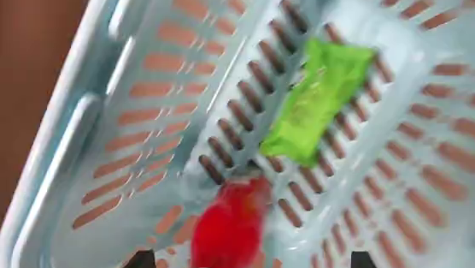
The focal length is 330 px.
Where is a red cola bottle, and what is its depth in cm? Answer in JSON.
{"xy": [222, 233], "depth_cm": 21.3}
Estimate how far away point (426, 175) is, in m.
0.23
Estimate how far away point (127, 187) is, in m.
0.26
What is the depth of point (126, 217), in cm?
26.6
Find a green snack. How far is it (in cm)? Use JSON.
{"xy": [317, 98], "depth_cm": 29.1}
